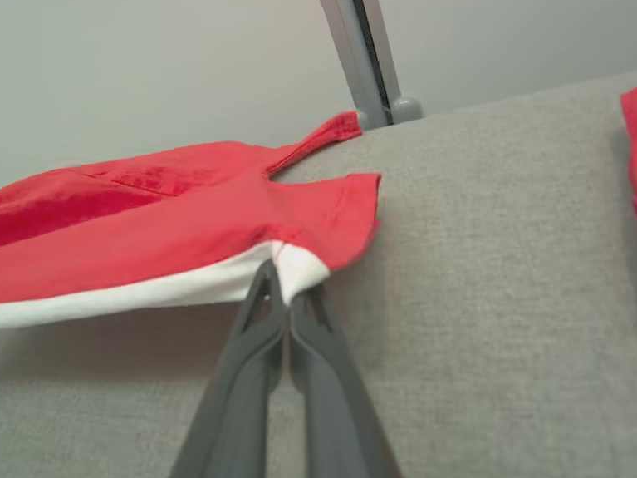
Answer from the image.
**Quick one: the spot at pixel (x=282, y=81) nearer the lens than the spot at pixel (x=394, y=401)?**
No

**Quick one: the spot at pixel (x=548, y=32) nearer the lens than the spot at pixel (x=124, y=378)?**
No

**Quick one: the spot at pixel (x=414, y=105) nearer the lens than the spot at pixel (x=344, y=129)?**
No

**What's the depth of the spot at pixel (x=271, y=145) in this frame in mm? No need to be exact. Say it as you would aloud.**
Six hundred fifty-five millimetres

